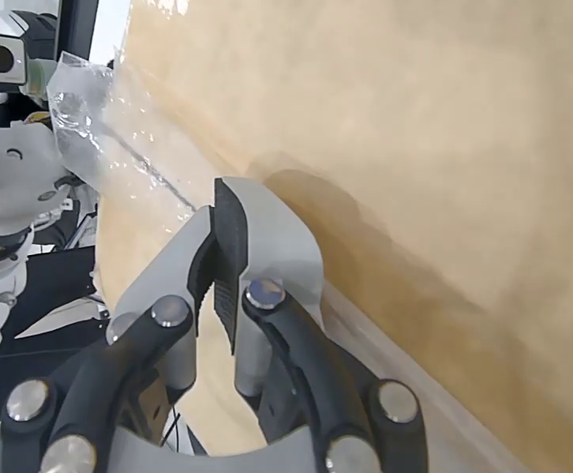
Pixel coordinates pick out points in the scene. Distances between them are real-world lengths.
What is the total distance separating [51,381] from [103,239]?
0.458 ft

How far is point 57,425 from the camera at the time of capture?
6.1 centimetres

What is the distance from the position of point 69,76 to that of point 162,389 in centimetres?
13.9

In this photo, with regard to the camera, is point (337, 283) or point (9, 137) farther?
point (9, 137)

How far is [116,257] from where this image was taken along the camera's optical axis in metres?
0.19

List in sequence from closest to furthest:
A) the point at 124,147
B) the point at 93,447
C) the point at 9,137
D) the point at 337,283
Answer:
the point at 93,447, the point at 337,283, the point at 124,147, the point at 9,137

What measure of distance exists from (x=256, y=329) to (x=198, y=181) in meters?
0.07

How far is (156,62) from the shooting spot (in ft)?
0.43

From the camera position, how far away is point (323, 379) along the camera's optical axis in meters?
0.07

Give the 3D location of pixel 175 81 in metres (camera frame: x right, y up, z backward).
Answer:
(-0.041, 0.055, -0.131)

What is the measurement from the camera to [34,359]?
0.69 meters

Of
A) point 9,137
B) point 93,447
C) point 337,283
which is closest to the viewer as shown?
point 93,447

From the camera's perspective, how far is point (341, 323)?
0.12 metres

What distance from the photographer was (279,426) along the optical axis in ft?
0.27

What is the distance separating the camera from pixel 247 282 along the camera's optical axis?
0.281ft

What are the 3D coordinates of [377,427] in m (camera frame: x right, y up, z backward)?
(0.015, -0.033, -0.071)

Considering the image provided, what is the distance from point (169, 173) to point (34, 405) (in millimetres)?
92

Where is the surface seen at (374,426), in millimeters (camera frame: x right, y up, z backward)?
(14, -33, -71)

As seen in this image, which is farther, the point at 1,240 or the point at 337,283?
the point at 1,240

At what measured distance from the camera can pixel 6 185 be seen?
18.7 cm

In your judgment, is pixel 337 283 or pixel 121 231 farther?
pixel 121 231

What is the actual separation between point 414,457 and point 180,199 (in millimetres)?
104
